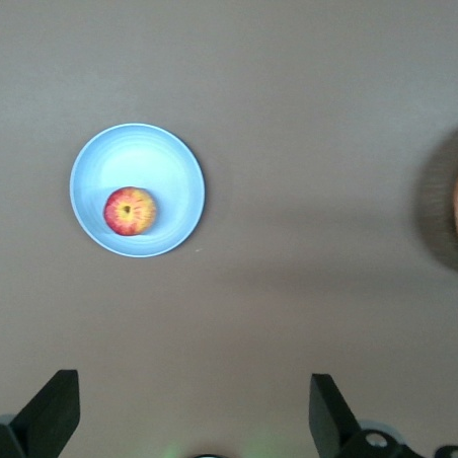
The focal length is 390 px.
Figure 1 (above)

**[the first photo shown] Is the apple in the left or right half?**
left

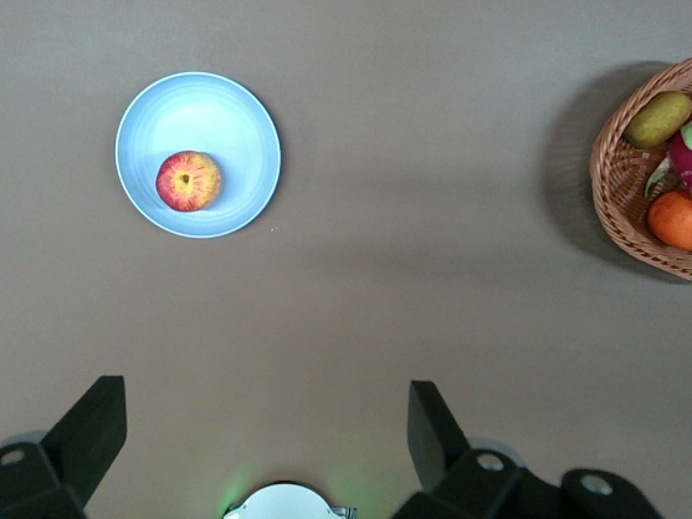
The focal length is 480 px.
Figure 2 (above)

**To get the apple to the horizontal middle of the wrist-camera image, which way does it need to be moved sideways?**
right

